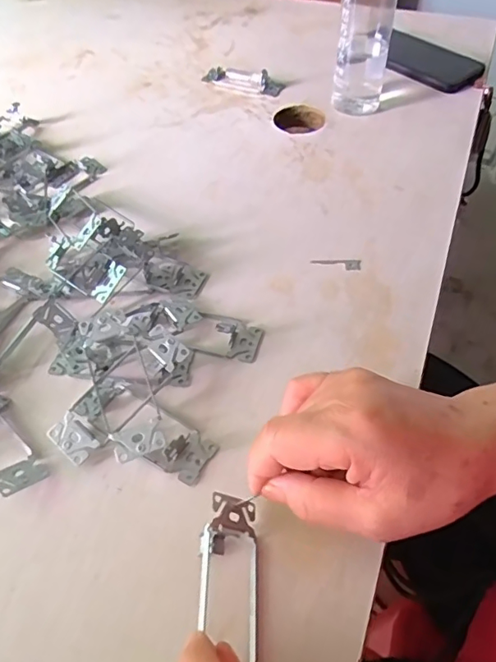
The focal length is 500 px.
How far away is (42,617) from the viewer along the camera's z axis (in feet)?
0.923

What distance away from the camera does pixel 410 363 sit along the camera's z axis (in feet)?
1.218

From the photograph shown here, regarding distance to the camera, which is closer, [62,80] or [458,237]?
[62,80]

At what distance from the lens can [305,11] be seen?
73.9cm

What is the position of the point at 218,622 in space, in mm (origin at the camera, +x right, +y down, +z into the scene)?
(-16, 158, 272)

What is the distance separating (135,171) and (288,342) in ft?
0.880

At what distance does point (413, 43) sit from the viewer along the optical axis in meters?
0.651

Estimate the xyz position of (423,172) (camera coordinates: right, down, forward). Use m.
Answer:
(0.177, -0.160, 0.505)

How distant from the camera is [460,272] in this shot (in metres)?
1.338

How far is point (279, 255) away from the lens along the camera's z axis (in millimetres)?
444

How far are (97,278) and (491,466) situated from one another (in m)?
0.301

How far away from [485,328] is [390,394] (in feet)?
3.822

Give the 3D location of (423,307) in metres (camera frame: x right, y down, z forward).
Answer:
(0.143, -0.019, 0.408)

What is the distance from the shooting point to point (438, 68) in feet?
2.152

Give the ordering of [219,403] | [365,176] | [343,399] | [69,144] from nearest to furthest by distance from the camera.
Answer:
[343,399] < [219,403] < [365,176] < [69,144]

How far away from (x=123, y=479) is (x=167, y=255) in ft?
0.679

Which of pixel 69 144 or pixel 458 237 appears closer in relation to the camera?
pixel 69 144

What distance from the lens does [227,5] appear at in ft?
2.474

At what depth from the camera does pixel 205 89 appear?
62.9 cm

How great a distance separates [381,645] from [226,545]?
0.319 meters

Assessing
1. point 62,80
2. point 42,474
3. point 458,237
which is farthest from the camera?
point 458,237

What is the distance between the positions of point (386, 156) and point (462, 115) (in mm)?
130

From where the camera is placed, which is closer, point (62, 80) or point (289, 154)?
point (289, 154)
